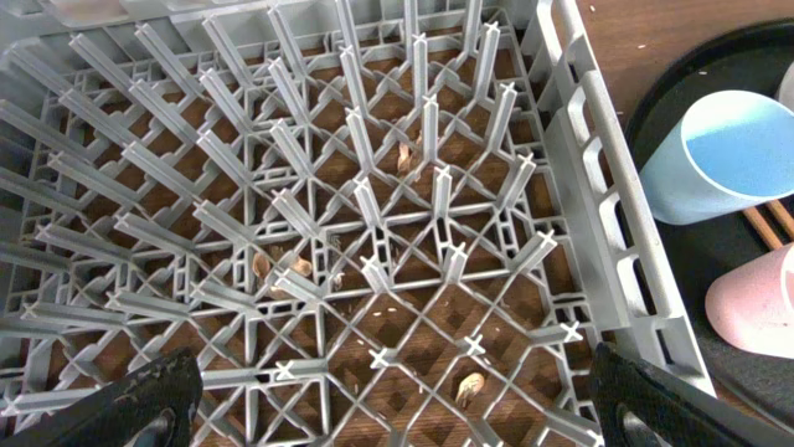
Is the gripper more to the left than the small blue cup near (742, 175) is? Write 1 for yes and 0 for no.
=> 1
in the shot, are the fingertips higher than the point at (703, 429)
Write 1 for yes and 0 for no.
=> 1
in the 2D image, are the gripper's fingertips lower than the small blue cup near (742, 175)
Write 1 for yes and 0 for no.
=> 1
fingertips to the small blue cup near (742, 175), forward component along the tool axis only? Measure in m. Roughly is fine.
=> 0.20
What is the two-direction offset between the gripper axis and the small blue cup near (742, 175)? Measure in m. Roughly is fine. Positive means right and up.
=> (0.24, -0.02)
